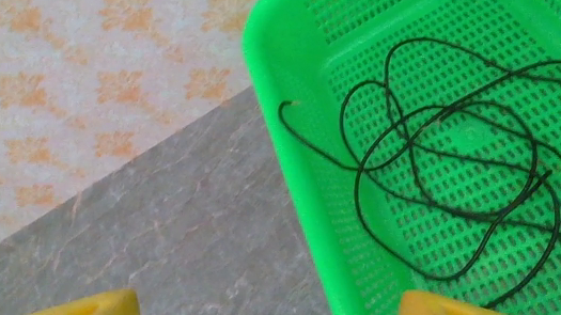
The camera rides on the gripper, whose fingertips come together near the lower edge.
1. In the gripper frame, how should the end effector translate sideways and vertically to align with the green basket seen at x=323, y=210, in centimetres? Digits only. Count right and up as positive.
(3.7, -8.5)
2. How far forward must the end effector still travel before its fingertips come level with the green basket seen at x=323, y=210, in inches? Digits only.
6.6
